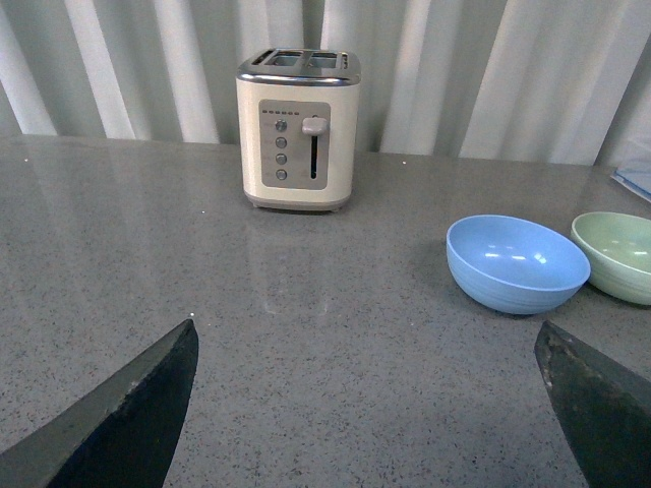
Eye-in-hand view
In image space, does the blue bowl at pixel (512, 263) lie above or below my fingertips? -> The blue bowl at pixel (512, 263) appears above the fingertips in the shot.
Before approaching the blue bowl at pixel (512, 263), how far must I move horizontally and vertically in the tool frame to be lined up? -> The gripper should go 20.1 centimeters to the right and 17.1 centimeters down.
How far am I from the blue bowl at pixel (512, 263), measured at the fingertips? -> 40.5 centimeters away.
